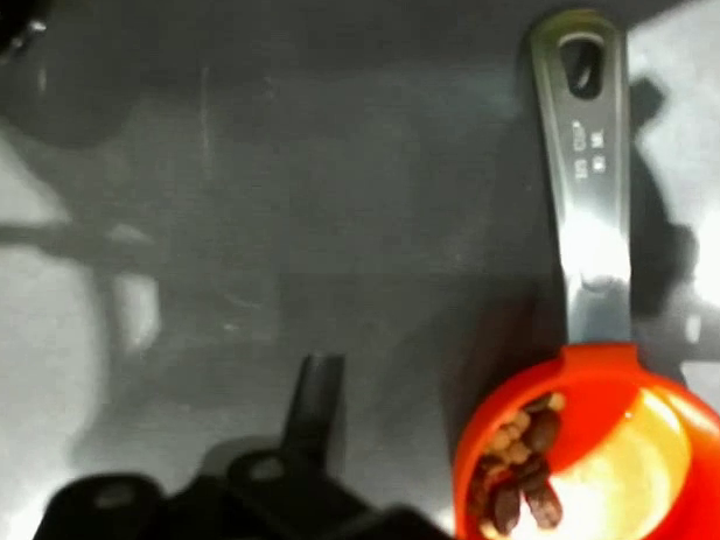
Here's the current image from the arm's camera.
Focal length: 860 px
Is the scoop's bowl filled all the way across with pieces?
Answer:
No, only part of it.
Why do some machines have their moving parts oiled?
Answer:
Oil reduces friction between moving parts, so they run smoothly and wear out more slowly.
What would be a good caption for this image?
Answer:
A red-orange measuring scoop with a few brown and tan pieces inside sits on a grey surface near a robot gripper.
So how far away from us is the point at [362, 35] in this picture in millimetres? Number only.
Answer:
187
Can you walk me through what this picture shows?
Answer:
A scoop with a bright red-orange bowl and a metal handle rests on a shiny grey surface, at the right of the view. Its bowl holds a few small brown and tan pieces. Dark gripper parts poke in along the bottom edge, and shadows and reflections fall across the surface.
What is the depth value of the point at [698, 259] in millimetres? Number only.
Answer:
198
what is distance of the point at [246, 380] to the camera
Answer in millimetres. Number only.
Answer:
211
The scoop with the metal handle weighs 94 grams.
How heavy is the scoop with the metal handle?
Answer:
94 grams
Need depth of the cup at [596, 381] from the camera. Answer in millimetres. Number only.
Answer:
186
